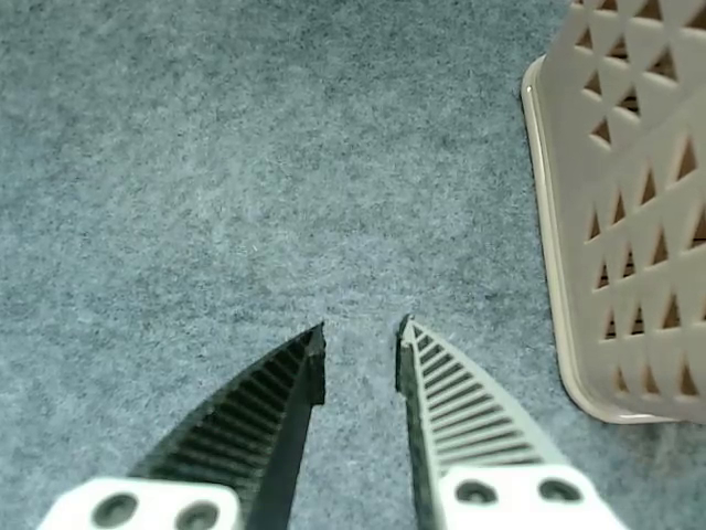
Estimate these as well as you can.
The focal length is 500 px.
**Question:** Please verify whether the lens is less than 30 cm from the spot at pixel <254, 233>. Format: JSON
**Answer:** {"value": true}

**Question:** Distance from camera: which is greater, the spot at pixel <378, 342> or the spot at pixel <698, 189>? Format: JSON
**Answer:** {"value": "spot at pixel <378, 342>"}

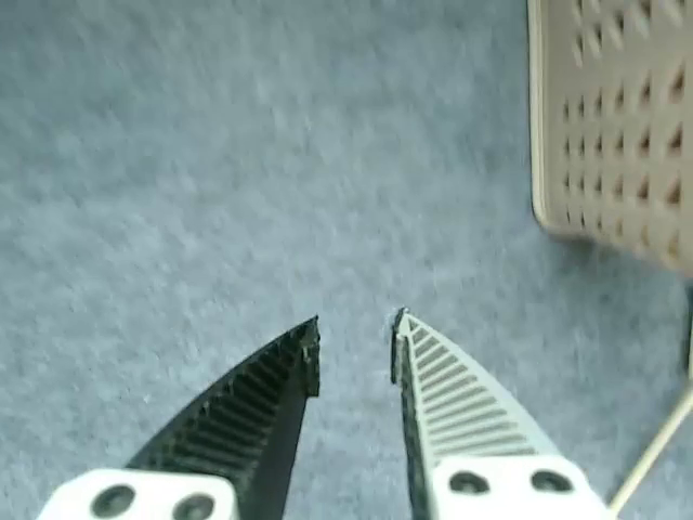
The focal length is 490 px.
**Question:** Please verify whether the lens is less than 21 cm from the spot at pixel <326, 483>. Format: JSON
**Answer:** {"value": false}

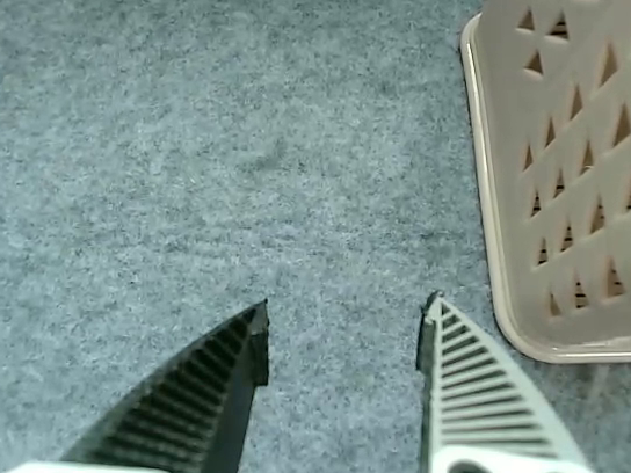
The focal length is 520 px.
**Question:** Please verify whether the lens is less than 40 cm from the spot at pixel <261, 295>. Format: JSON
**Answer:** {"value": true}

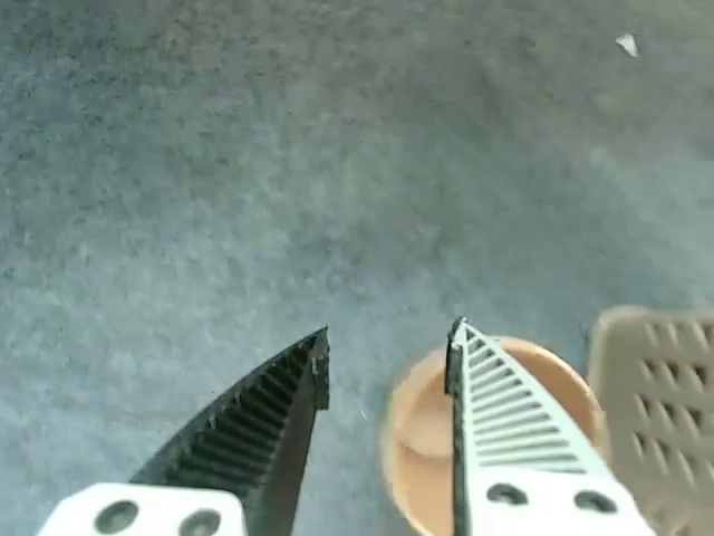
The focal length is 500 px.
**Question:** Please verify whether the lens is less than 40 cm from the spot at pixel <505, 259>. Format: JSON
**Answer:** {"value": true}

